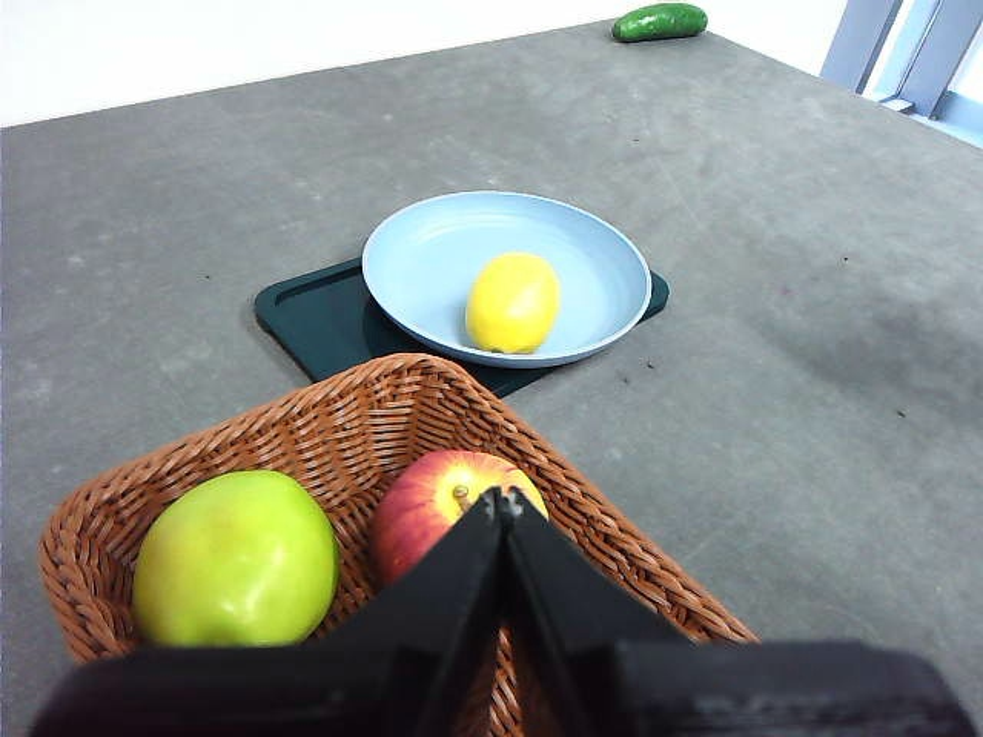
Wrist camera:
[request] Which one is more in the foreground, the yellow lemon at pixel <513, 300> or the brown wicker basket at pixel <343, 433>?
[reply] the brown wicker basket
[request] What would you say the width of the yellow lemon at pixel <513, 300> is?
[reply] 5.6 cm
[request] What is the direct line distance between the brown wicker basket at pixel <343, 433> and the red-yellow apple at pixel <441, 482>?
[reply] 8.5 cm
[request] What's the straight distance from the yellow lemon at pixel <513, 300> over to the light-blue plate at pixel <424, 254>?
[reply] 13.6 cm
